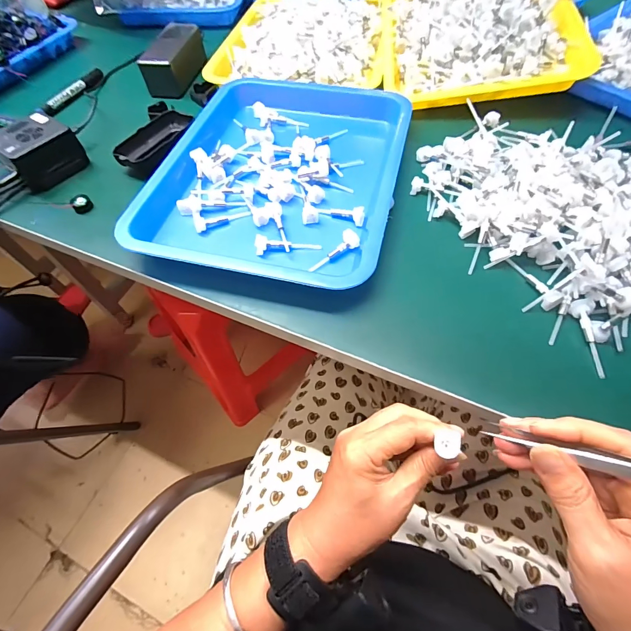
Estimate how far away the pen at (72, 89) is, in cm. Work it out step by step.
Edge pixels: (43, 113), (102, 72)
Real size parallel to the image plane: about 11.4 cm
Size in pixels = sqrt((102 - 43)^2 + (113 - 72)^2) = 72 px
Focal length: about 350 px
Depth = focal length * real size / size in pixels = 350 * 11.4 / 72 = 55.4 cm
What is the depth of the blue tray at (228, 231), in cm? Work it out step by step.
Edge pixels: (118, 220), (376, 268)
Real size parallel to the image plane: about 31.0 cm
Size in pixels = sqrt((376 - 118)^2 + (268 - 220)^2) = 262 px
Depth = focal length * real size / size in pixels = 350 * 31.0 / 262 = 41.4 cm
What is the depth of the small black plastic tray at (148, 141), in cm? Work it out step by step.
Edge pixels: (131, 176), (191, 116)
Real size parallel to the image plane: about 11.2 cm
Size in pixels = sqrt((191 - 131)^2 + (176 - 116)^2) = 85 px
Depth = focal length * real size / size in pixels = 350 * 11.2 / 85 = 46.1 cm
